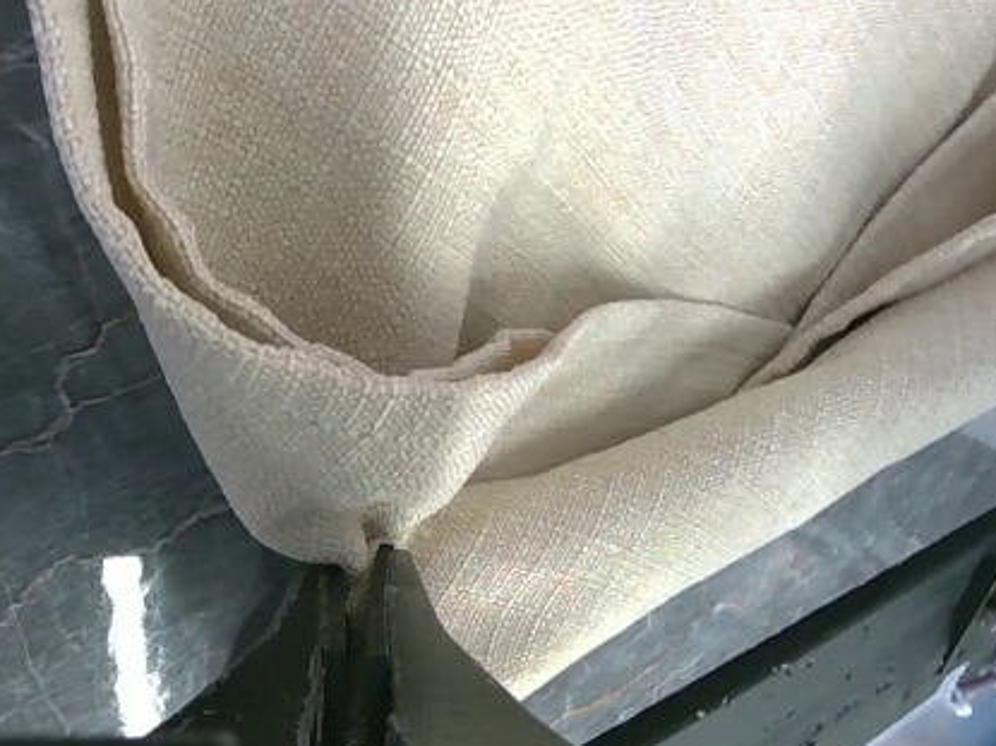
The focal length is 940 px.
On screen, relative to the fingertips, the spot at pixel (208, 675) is lower.
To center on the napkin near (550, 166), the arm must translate right.
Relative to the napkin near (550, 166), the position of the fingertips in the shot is lower.
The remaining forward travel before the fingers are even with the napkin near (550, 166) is 0.039 m.
